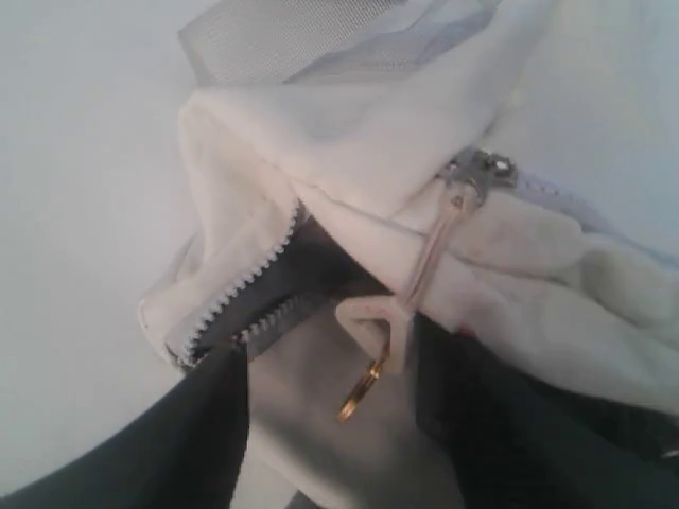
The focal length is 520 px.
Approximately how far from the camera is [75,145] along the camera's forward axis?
242 millimetres

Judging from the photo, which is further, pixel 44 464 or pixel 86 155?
pixel 86 155

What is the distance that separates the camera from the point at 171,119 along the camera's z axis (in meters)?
0.266

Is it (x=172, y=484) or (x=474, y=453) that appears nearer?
(x=172, y=484)

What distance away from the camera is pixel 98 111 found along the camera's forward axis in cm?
25.9

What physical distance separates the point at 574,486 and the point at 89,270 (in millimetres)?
187

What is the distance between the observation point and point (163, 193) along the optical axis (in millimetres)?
235

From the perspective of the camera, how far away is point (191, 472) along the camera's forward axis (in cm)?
7.7

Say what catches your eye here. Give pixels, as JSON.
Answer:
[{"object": "zipper teeth", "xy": [238, 286]}, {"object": "gold ring", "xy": [362, 390]}, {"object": "slider", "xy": [483, 170]}]

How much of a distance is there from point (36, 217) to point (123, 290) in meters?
0.050

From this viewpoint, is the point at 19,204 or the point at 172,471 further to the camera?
the point at 19,204

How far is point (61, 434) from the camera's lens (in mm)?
165

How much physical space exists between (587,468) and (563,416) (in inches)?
0.62

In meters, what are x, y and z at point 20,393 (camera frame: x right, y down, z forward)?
(-0.102, 0.052, 0.170)

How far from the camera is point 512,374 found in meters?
0.097

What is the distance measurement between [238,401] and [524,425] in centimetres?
5.4

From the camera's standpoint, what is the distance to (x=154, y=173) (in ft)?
0.790

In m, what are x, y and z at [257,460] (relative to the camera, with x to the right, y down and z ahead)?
(-0.027, 0.076, 0.175)
